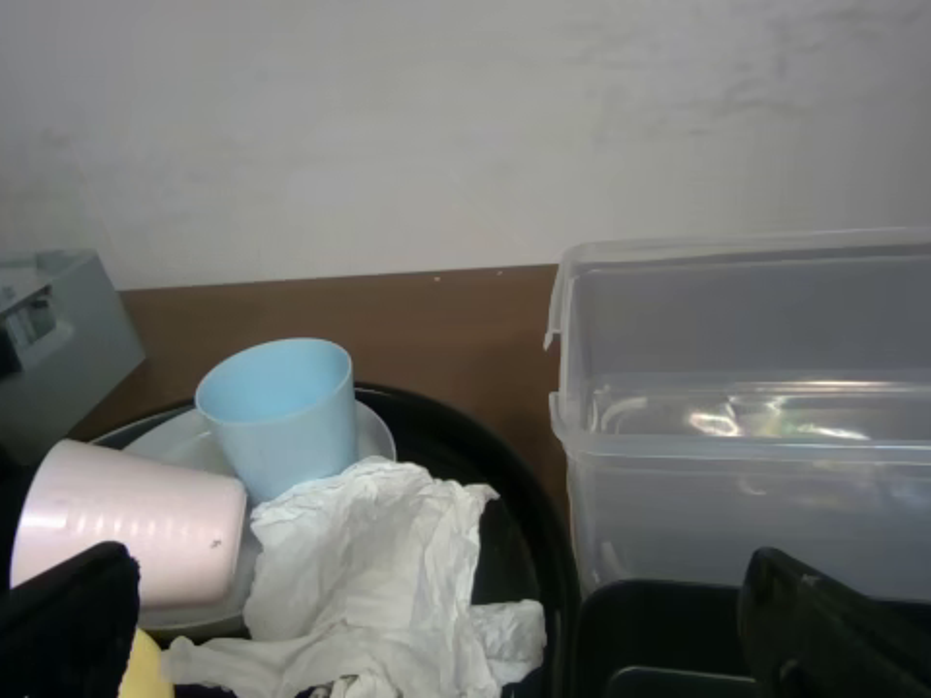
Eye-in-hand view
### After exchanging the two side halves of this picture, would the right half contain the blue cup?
yes

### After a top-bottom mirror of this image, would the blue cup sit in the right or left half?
left

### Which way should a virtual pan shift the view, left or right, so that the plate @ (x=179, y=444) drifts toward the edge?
right

